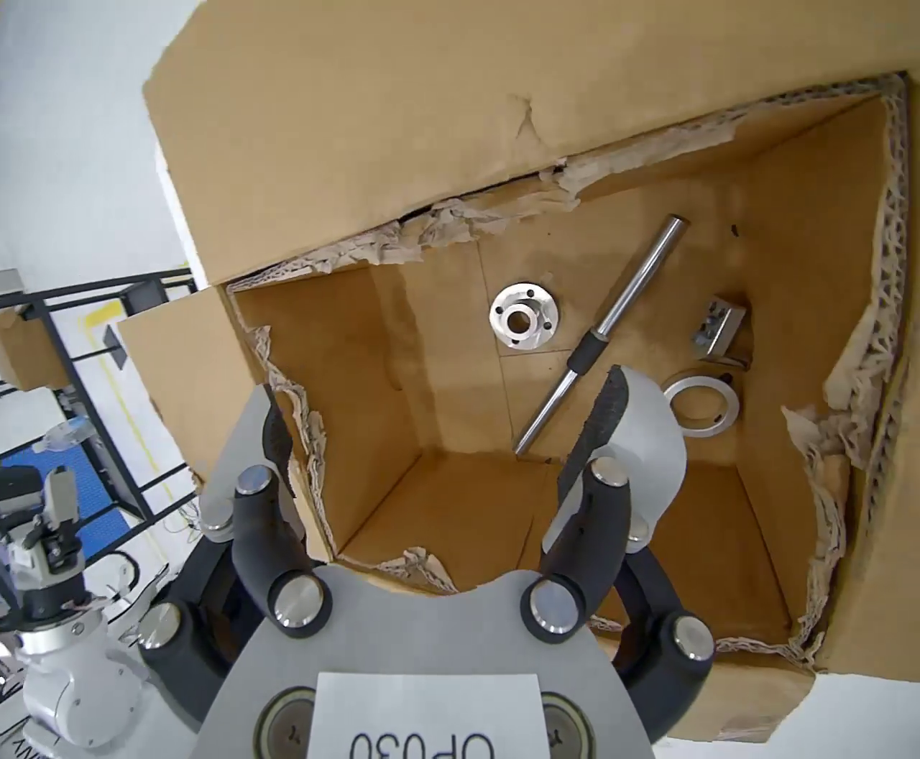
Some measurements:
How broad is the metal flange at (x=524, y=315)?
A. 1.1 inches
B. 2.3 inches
B
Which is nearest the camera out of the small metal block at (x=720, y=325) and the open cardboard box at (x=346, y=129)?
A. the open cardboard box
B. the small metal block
A
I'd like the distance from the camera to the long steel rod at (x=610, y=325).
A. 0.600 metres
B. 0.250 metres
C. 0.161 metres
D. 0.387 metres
B
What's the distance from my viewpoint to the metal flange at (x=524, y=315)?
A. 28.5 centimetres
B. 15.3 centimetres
A
